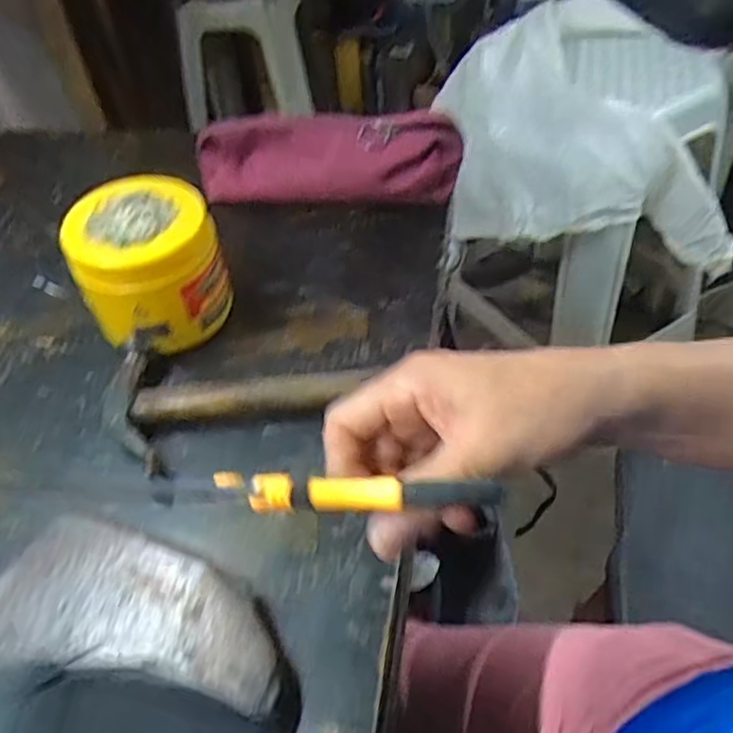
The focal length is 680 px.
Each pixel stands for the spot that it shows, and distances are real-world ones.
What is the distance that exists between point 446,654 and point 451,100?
804mm

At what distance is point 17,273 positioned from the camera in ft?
1.90

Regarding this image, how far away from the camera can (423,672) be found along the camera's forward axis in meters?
0.52

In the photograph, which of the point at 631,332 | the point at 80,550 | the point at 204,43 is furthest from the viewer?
the point at 204,43

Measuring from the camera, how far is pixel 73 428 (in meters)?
0.45

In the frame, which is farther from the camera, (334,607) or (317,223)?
(317,223)

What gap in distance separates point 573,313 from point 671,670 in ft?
2.72

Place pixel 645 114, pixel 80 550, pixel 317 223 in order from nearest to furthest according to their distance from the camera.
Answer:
pixel 80 550, pixel 317 223, pixel 645 114

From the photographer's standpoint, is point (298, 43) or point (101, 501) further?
point (298, 43)

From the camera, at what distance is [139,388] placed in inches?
17.38

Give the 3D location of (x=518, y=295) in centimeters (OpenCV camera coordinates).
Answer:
(34.5, -16.0, 155.3)

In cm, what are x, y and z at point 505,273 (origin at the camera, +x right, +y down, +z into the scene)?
(33.3, -22.4, 164.2)

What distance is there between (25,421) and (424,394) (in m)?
0.31

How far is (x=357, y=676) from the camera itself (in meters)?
0.33

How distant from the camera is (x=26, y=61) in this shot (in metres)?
1.30

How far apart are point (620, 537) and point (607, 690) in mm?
200

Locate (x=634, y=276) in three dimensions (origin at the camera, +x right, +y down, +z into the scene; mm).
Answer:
(554, -187, 1414)

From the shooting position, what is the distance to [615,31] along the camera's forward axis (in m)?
1.10

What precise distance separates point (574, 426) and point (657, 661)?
24.9cm

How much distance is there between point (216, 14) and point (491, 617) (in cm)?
138.3

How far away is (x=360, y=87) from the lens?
2199 millimetres

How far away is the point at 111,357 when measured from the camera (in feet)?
1.58

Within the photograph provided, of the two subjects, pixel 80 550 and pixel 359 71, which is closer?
pixel 80 550
